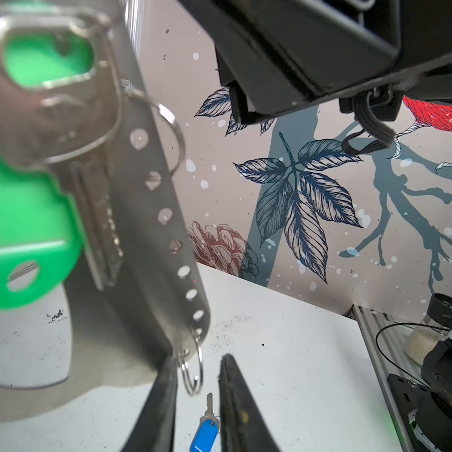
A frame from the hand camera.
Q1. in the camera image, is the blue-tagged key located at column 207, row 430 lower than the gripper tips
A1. Yes.

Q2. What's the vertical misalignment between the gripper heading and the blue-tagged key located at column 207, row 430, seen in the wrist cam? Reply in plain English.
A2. Seen from the wrist camera, the blue-tagged key located at column 207, row 430 sits off the gripper axis vertically, at 28.4 cm down.

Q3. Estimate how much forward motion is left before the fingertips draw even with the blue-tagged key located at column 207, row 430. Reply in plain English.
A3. The along-axis distance from the fingertips to the blue-tagged key located at column 207, row 430 works out to 11.5 cm.

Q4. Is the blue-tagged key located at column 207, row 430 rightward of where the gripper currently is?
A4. yes

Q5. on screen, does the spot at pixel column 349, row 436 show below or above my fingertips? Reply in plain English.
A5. The spot at pixel column 349, row 436 appears below the fingertips in the image.

